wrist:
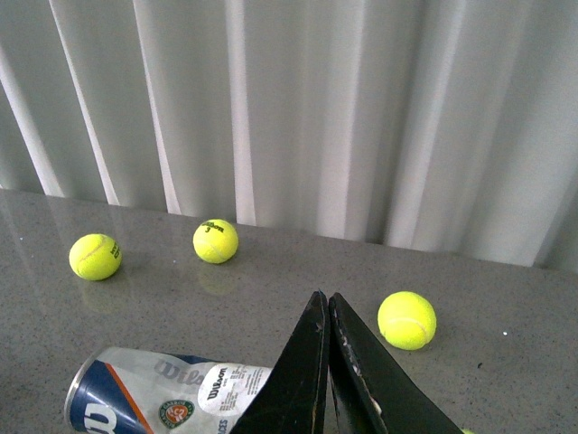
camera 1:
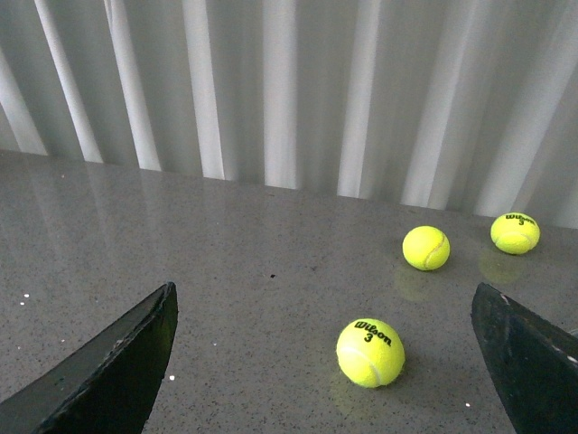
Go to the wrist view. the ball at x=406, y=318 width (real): 2.7 in.
